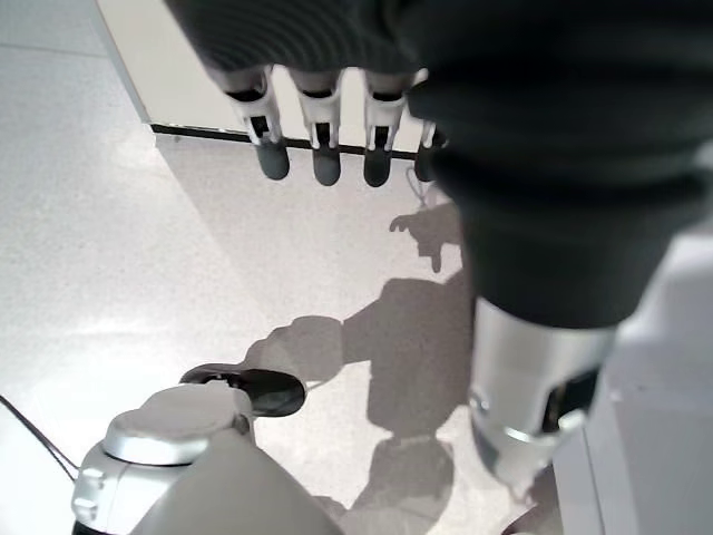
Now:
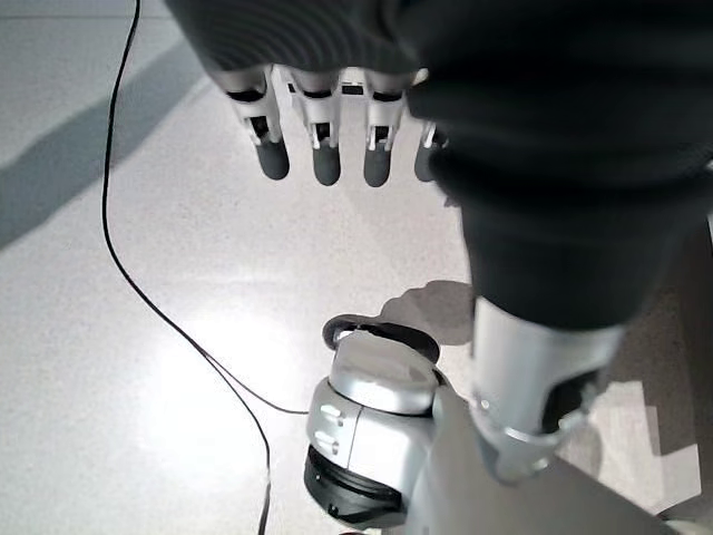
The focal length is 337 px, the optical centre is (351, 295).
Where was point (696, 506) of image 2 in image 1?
[537, 517]
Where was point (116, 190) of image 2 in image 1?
out of view
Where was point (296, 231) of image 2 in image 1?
[153, 275]
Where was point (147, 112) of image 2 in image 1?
out of view
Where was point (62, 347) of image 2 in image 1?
out of view
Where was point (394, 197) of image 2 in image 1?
[263, 242]
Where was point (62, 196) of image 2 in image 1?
out of view
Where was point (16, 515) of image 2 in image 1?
out of view
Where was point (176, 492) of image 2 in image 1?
out of view
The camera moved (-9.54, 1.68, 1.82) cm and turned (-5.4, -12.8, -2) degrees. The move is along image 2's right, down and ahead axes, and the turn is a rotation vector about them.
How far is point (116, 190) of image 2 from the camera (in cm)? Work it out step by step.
Match in image 1: out of view, so can't triangulate
Depth by eye: about 62.6 cm
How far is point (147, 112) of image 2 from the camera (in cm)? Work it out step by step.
Match in image 1: out of view, so can't triangulate
Depth by eye: about 65.3 cm
